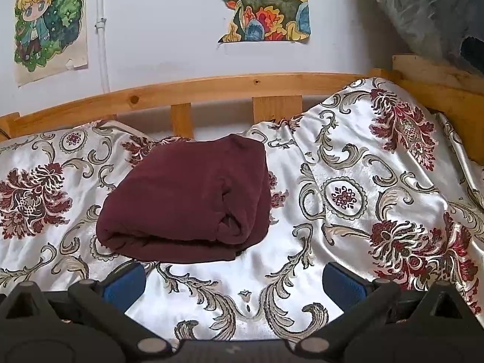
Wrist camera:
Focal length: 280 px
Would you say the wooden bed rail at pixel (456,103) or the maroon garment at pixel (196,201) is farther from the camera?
The wooden bed rail.
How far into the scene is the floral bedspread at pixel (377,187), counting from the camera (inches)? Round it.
That's 14 in.
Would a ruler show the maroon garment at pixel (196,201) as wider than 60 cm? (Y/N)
N
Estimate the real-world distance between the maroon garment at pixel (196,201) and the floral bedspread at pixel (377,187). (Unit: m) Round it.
Roughly 0.25 m.
